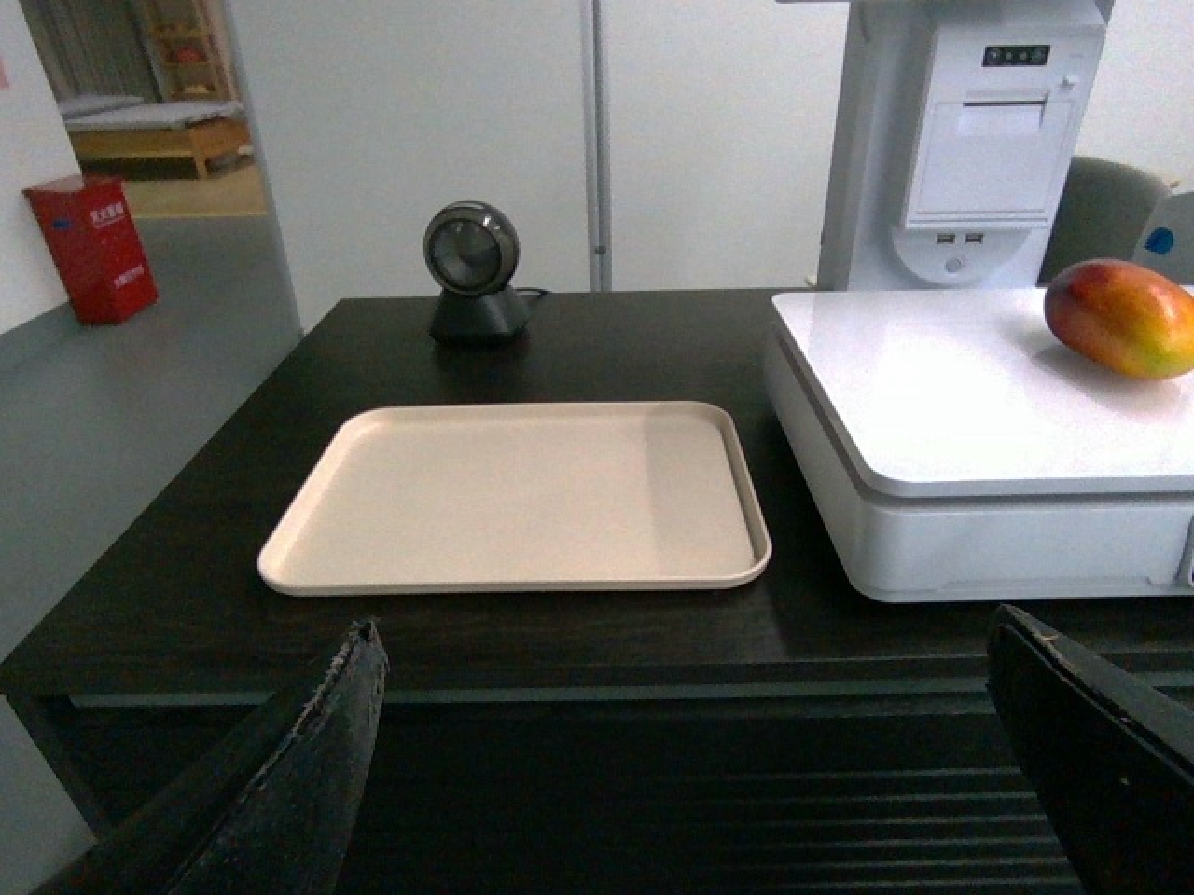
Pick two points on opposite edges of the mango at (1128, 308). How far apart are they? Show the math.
Physical size ≈ 6.5 cm
Edges: (1105, 367), (1145, 266)
Size in the image = sqrt((1145 - 1105)^2 + (367 - 266)^2) = 109 px
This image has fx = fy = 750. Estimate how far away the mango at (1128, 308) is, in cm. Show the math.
Depth = focal length * physical size / size in the image = 750 * 6.5 / 109 = 44.7 cm
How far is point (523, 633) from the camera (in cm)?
40.4
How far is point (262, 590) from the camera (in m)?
0.44
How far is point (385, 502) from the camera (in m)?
0.51
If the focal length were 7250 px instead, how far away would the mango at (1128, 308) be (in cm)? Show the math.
Depth = focal length * physical size / size in the image = 7250 * 6.5 / 109 = 432.3 cm
